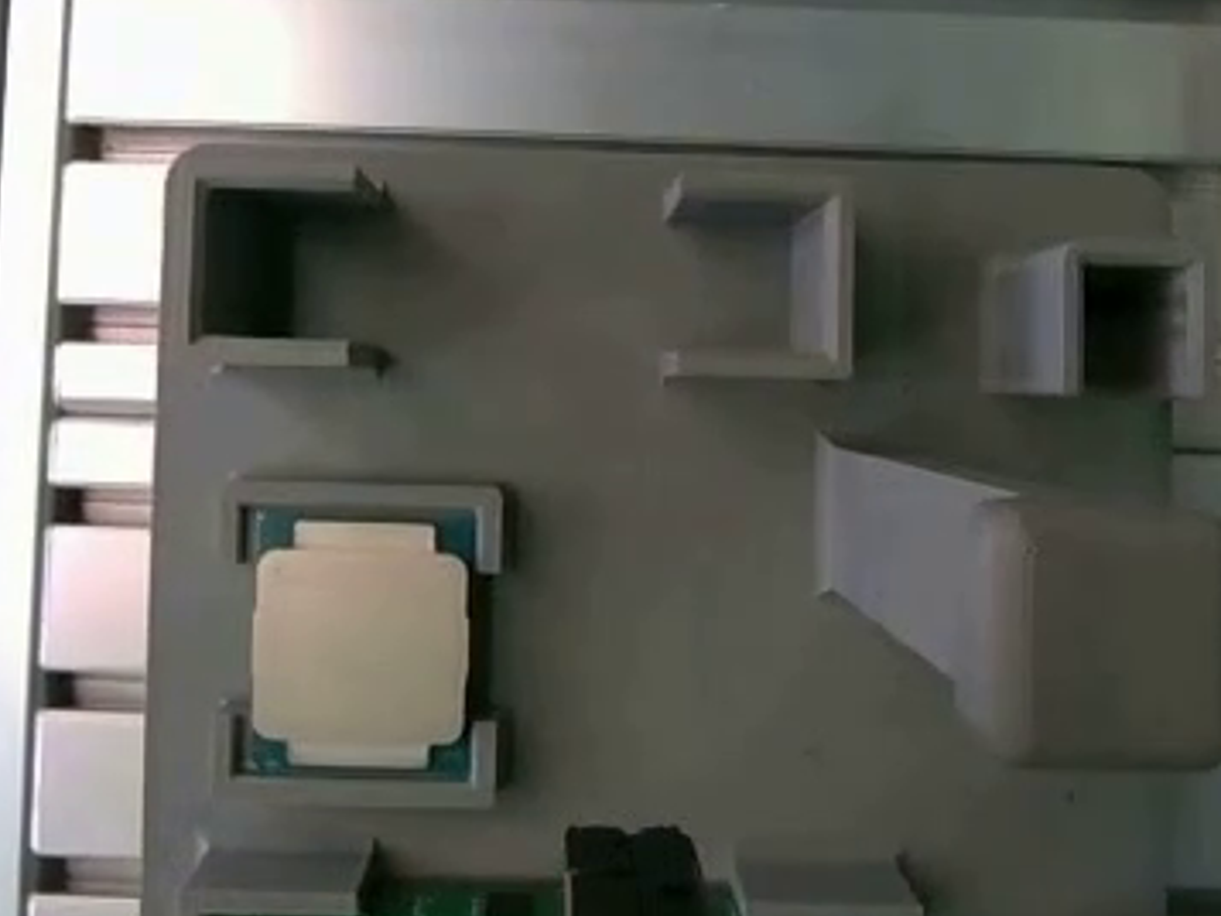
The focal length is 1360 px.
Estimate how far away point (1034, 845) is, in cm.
28.7
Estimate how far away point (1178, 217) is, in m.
0.299
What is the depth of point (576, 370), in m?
0.289
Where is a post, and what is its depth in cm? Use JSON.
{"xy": [1044, 616], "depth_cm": 15.0}
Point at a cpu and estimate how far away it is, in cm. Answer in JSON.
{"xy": [360, 644], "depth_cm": 27.1}
